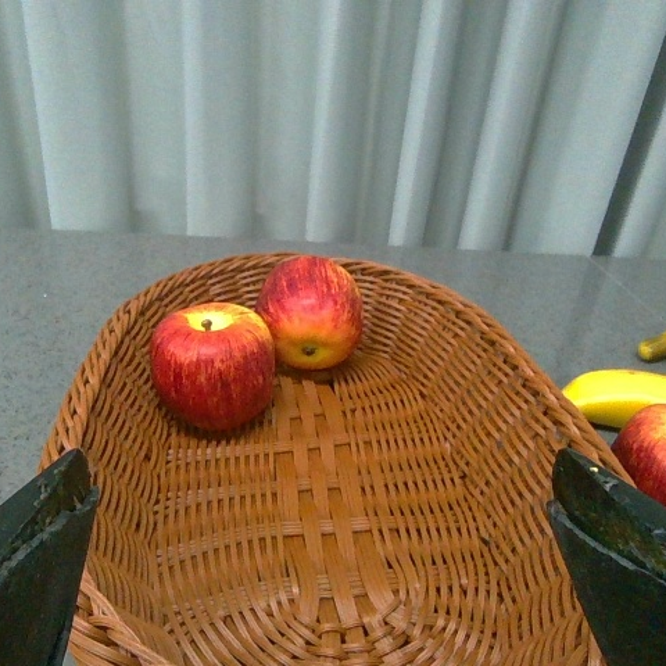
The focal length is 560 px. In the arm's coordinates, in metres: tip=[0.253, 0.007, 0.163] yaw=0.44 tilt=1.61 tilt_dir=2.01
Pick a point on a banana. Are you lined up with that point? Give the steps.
Banana: pixel (609, 396)
Going straight down, the gripper lands: below the picture
Gap right in the picture ≈ 0.218 m
Gap up in the picture ≈ 0.211 m
Picture right, in the arm's axes = (cos(yaw), sin(yaw)) = (cos(0.44), sin(0.44)) = (0.905, 0.426)
Picture up, in the arm's axes = (-sin(yaw), cos(yaw)) = (-0.426, 0.905)
Move = gap right × picture right + gap up × picture up = 0.218 × (0.905, 0.426) + 0.211 × (-0.426, 0.905) = (0.107, 0.284) m
New position = tip + move = (0.253, 0.007) + (0.107, 0.284) = (0.360, 0.291) m
Length of the move = √(0.107² + 0.284²) = 0.303 m
Lined up (within 0.02 m)? 0.303 ≥ 0.02, so no
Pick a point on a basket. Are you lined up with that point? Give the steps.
Basket: pixel (365, 526)
Going straight down, the gripper lands: below the picture
Gap right in the picture ≈ 0.047 m
Gap up in the picture ≈ 0.116 m
Picture right, in the arm's axes = (cos(yaw), sin(yaw)) = (cos(0.44), sin(0.44)) = (0.905, 0.426)
Picture up, in the arm's axes = (-sin(yaw), cos(yaw)) = (-0.426, 0.905)
Move = gap right × picture right + gap up × picture up = 0.047 × (0.905, 0.426) + 0.116 × (-0.426, 0.905) = (-0.007, 0.125) m
New position = tip + move = (0.253, 0.007) + (-0.007, 0.125) = (0.246, 0.132) m
Length of the move = √((-0.007)² + 0.125²) = 0.125 m
Lined up (within 0.02 m)? 0.125 ≥ 0.02, so no
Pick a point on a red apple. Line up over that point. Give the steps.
Red apple: pixel (211, 347)
Going straight down, the gripper lands: below the picture
Gap right in the picture ≈ -0.032 m
Gap up in the picture ≈ 0.179 m
Picture right, in the arm's axes = (cos(yaw), sin(yaw)) = (cos(0.44), sin(0.44)) = (0.905, 0.426)
Picture up, in the arm's axes = (-sin(yaw), cos(yaw)) = (-0.426, 0.905)
Move = gap right × picture right + gap up × picture up = -0.032 × (0.905, 0.426) + 0.179 × (-0.426, 0.905) = (-0.105, 0.148) m
New position = tip + move = (0.253, 0.007) + (-0.105, 0.148) = (0.148, 0.155) m
Length of the move = √((-0.105)² + 0.148²) = 0.181 m
Lined up before the move (within 0.02 m)? 0.181 ≥ 0.02, so no
